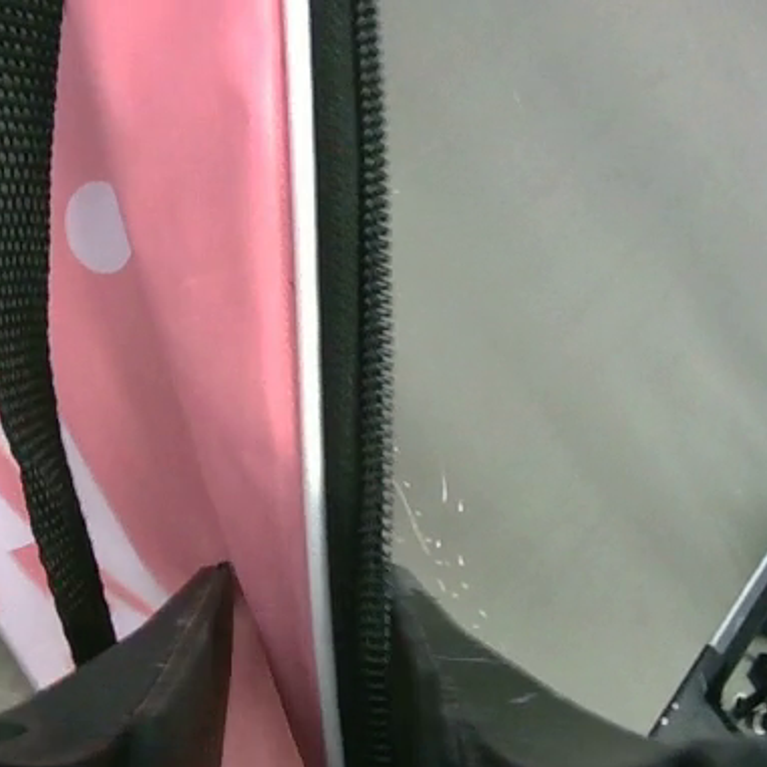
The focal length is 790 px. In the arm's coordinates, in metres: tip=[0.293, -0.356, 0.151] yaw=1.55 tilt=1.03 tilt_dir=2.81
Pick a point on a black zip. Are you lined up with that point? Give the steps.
Black zip: at (349, 101)
Where the gripper would land if lowered vertically: (134, 571)
Offset right in the image ≈ -0.018 m (as if seen from straight overhead; perspective puts the point's pixel right of the landing spot)
Offset up in the image ≈ 0.064 m
Image right, in the arm's axes = (cos(yaw), sin(yaw)) = (cos(1.55), sin(1.55)) = (0.021, 1.000)
Image up, in the arm's axes = (-sin(yaw), cos(yaw)) = (-1.000, 0.021)
Move = offset right × image right + offset up × image up = -0.018 × (0.021, 1.000) + 0.064 × (-1.000, 0.021) = (-0.064, -0.017) m
Target = tip + move = (0.293, -0.356) + (-0.064, -0.017) = (0.229, -0.373) m
Length of the move = √((-0.064)² + (-0.017)²) = 0.066 m
Lined up (within 0.02 m)? 0.066 ≥ 0.02, so no
